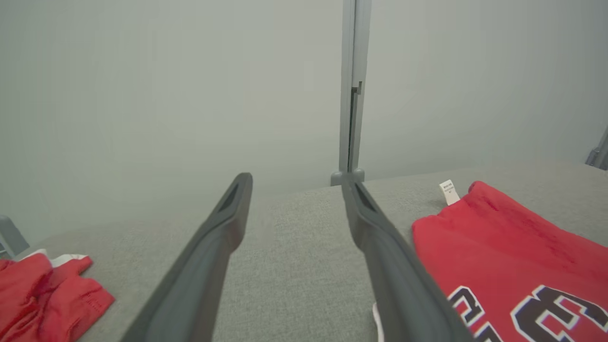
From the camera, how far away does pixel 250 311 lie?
0.683ft

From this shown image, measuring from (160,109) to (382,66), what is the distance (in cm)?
56.1

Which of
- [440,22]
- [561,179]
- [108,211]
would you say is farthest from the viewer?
[108,211]

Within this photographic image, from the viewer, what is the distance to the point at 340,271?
0.789ft

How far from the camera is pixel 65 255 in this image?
27.1cm

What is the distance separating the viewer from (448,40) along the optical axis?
23.58 inches

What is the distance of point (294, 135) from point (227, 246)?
22.53 inches

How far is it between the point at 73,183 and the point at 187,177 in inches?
11.24

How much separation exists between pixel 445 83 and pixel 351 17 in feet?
1.089

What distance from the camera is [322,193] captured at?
398 millimetres

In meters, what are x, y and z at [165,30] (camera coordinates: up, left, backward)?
(0.287, 0.291, -0.486)

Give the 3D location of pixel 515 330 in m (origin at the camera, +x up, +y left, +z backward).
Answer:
(-0.114, -0.147, -0.150)

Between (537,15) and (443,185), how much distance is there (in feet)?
2.318

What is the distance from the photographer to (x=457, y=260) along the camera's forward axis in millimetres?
225

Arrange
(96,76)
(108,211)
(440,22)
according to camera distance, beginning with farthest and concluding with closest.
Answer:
(108,211) → (440,22) → (96,76)

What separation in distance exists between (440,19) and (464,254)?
0.601 m

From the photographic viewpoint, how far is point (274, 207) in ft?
1.205

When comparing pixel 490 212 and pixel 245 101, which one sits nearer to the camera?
pixel 490 212

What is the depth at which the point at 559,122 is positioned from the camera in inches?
30.92

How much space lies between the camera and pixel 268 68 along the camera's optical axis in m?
0.553

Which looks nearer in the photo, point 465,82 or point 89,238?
point 89,238

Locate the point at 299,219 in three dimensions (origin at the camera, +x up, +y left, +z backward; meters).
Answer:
(-0.077, 0.003, -0.327)

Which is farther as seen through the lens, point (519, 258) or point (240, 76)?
point (240, 76)
